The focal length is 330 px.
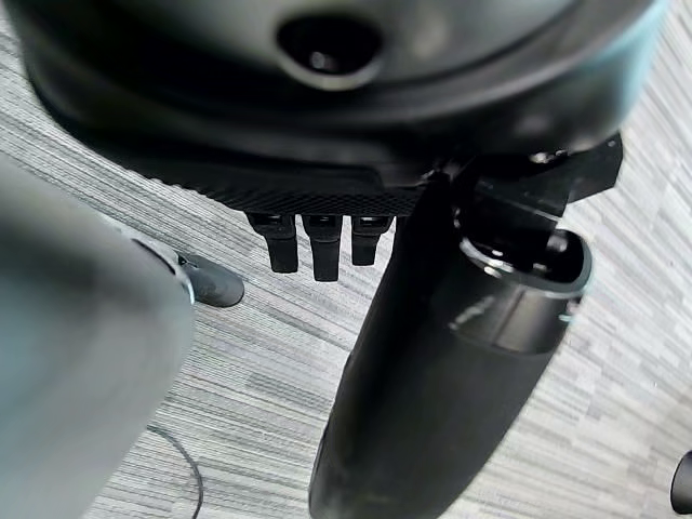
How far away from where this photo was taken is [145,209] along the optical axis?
20.17 inches

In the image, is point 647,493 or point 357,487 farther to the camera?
point 647,493

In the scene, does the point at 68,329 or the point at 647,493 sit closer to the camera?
the point at 68,329

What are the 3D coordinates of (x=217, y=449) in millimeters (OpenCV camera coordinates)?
(-246, 303, 561)

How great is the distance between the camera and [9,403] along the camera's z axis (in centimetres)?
12.5

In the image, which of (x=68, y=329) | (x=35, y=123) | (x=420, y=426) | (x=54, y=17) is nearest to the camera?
(x=54, y=17)

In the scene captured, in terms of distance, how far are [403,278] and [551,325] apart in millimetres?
29

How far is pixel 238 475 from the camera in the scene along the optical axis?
22.64 inches

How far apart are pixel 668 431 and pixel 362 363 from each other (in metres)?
1.539

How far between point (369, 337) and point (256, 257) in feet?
1.757

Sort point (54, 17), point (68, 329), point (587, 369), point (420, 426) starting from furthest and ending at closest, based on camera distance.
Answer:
point (587, 369) > point (68, 329) > point (420, 426) > point (54, 17)

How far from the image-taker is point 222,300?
53.5cm

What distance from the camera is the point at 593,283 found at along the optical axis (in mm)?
916

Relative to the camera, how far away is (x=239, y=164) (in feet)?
0.197

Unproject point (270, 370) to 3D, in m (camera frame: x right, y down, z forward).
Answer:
(-0.164, 0.177, 0.590)

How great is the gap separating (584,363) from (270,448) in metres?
0.847

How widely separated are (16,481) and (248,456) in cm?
51.2

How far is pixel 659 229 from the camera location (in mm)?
1032

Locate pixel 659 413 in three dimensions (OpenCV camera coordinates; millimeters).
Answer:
(970, 463, 1067)

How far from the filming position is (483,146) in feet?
0.186

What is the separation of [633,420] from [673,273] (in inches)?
19.34

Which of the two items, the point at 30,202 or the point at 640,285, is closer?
the point at 30,202

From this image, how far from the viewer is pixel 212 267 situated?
0.531m
